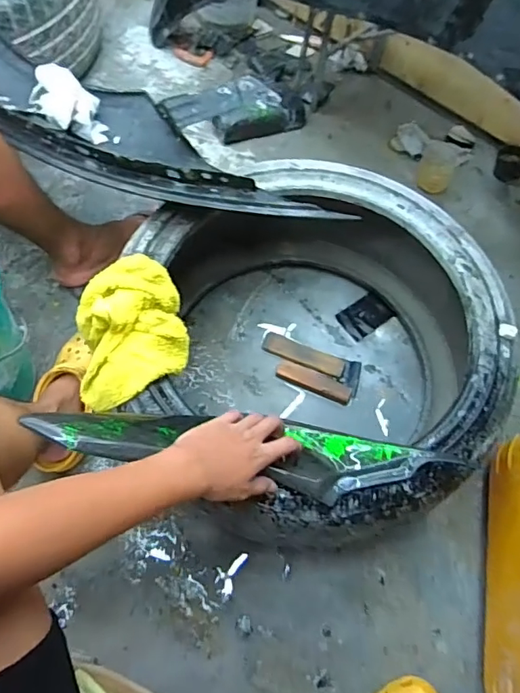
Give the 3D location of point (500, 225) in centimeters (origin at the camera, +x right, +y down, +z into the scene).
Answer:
(54.3, -27.3, 114.1)

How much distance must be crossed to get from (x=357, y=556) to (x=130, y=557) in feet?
1.15

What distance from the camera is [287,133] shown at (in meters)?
1.19

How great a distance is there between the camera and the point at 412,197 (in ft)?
2.66

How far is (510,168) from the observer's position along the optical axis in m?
1.16

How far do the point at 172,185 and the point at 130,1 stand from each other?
38.20 inches

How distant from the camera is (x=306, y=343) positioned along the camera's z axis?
0.95 metres

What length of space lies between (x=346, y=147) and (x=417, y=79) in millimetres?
281

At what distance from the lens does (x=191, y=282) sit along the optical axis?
3.220ft

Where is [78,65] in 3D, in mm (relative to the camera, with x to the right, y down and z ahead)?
(-427, -660, 1186)

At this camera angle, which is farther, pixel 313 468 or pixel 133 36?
pixel 133 36

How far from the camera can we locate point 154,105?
2.844 ft

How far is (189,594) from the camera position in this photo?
0.74 metres

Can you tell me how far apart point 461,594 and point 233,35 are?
1.39 metres

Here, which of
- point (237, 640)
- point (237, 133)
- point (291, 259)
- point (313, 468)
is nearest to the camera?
point (313, 468)

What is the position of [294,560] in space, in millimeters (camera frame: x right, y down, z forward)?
(53, 324, 762)

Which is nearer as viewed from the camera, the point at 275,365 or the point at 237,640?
the point at 237,640

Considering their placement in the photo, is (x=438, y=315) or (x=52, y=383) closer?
(x=52, y=383)

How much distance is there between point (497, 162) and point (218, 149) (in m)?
0.65

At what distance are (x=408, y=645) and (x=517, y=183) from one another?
38.79 inches

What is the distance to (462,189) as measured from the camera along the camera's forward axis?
3.913ft

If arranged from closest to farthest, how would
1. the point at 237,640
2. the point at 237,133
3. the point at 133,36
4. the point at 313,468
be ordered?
the point at 313,468 → the point at 237,640 → the point at 237,133 → the point at 133,36

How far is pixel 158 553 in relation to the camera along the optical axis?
0.76 metres
